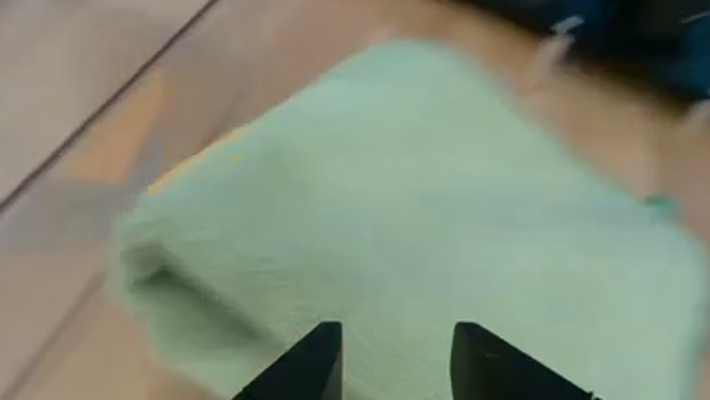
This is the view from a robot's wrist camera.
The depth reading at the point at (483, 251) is 19.7 cm.
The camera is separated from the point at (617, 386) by 17.6 cm.
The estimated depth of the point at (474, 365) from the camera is 8.9 cm.
